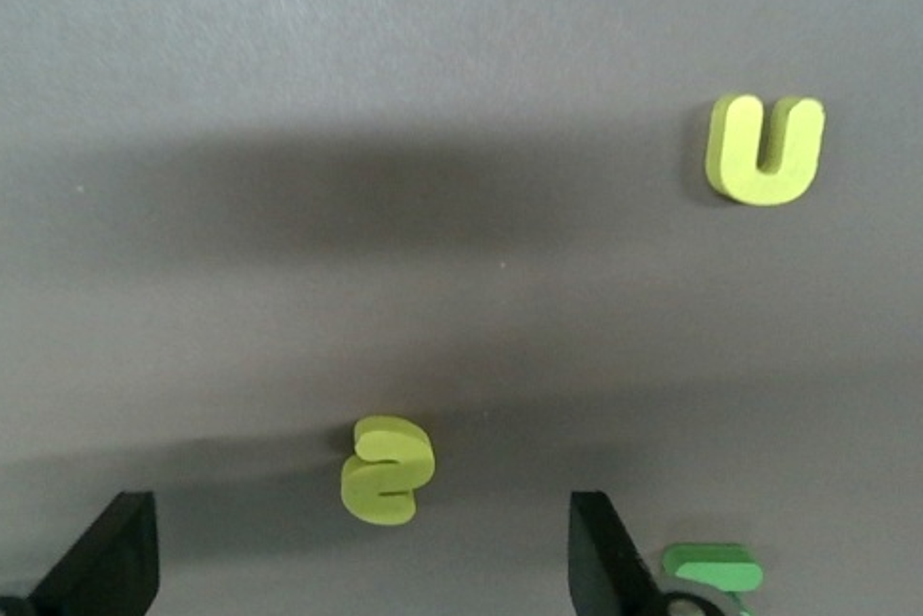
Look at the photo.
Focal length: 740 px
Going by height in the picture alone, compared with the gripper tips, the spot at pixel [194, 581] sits lower.
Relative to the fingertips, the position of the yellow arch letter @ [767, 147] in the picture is higher.
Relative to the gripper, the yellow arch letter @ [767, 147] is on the right.
